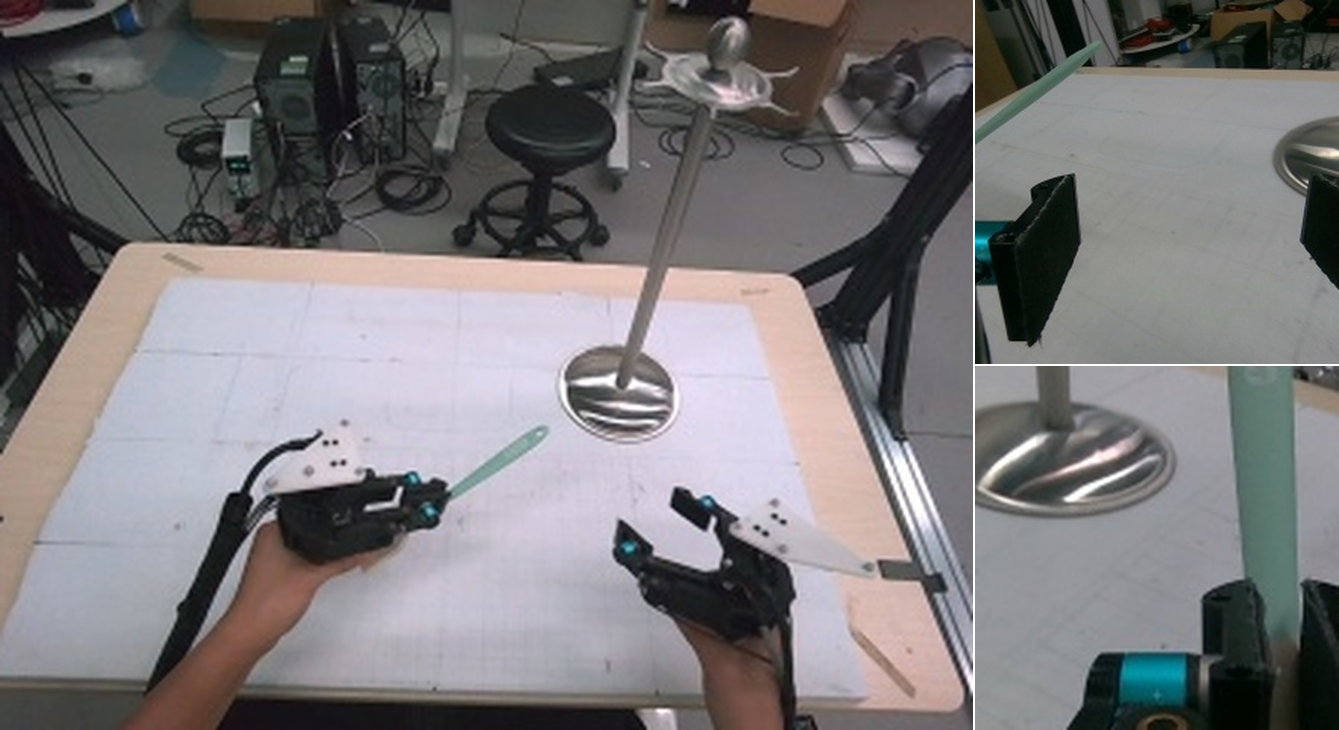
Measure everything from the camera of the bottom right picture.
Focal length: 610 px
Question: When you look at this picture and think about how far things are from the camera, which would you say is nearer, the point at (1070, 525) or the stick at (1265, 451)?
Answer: stick at (1265, 451)

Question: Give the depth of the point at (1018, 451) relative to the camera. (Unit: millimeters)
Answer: 372

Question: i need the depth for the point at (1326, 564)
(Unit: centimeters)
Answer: 31.5

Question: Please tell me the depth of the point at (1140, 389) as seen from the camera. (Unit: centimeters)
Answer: 49.1

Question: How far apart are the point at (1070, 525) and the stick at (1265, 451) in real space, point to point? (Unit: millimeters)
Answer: 223

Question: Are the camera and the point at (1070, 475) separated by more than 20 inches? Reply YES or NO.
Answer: NO

